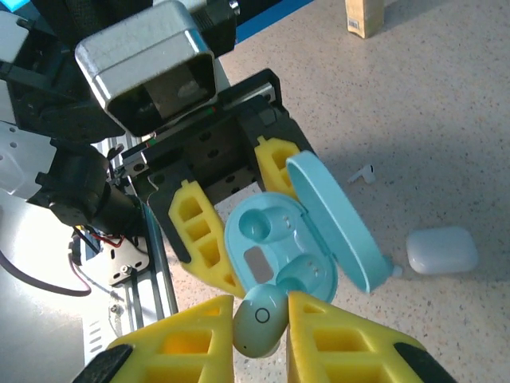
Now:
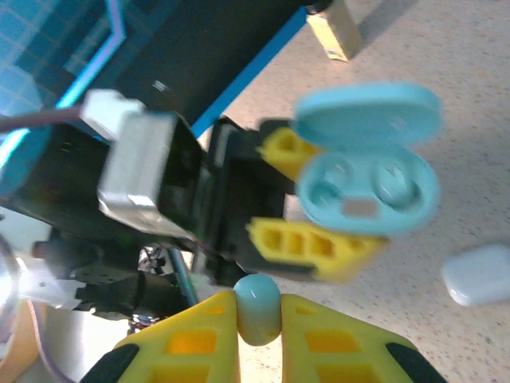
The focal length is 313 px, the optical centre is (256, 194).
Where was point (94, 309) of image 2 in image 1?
[54, 201]
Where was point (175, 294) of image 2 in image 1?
[136, 215]
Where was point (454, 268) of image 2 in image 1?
[419, 240]
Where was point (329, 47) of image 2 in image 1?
[353, 17]
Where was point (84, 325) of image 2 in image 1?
[16, 230]
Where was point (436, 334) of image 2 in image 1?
[387, 293]
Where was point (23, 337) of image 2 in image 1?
out of view
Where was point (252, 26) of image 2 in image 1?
out of view
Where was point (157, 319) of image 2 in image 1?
[109, 237]
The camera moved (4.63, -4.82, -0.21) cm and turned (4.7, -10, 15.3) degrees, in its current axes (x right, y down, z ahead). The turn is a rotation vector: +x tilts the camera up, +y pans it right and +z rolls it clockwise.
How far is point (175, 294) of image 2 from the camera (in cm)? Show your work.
Match in image 1: (136, 215)
Lens distortion: small
Without the rotation = (136, 215) rotated by (-4.7, 10, -15.3) degrees = (206, 262)
Shift in y = 262 - 294 = -32 px
Pixels from centre = 262 - 194 = 68 px
Depth = (focal length * move down - pixels from centre * move ahead) / shift = (313 * (-4.82) - 68 * (-0.21)) / (-32) = (-1508.66 - (-14.28)) / (-32) = -1494.38 / (-32) = 46.7 cm
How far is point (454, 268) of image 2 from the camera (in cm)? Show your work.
Match in image 1: (419, 240)
Lens distortion: small
Without the rotation = (419, 240) rotated by (-4.7, 10, -15.3) degrees = (509, 215)
Shift in x = 509 - 454 = 55 px
Pixels from centre = 509 - 256 = 253 px
Depth = (focal length * move right - pixels from centre * move ahead) / shift = (313 * 4.63 - 253 * (-0.21)) / 55 = (1449.19 - (-53.13)) / 55 = 1502.32 / 55 = 27.3 cm
